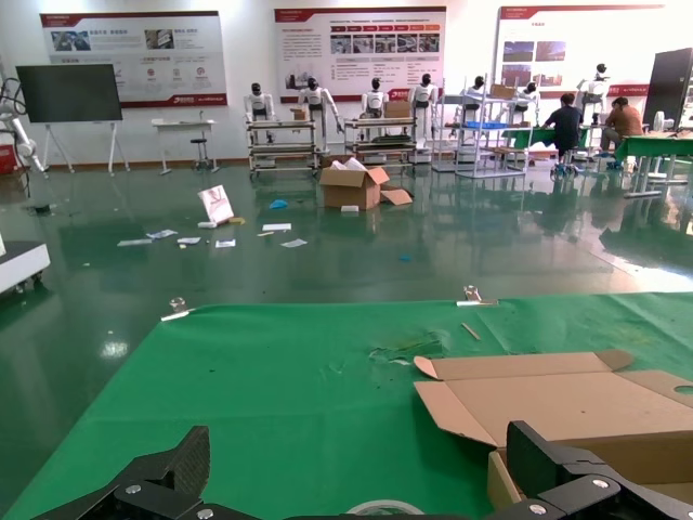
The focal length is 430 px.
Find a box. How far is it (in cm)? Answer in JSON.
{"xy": [344, 186], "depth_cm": 424.2}
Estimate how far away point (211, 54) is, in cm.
551.7
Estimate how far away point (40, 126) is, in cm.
557.2
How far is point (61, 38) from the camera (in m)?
5.290
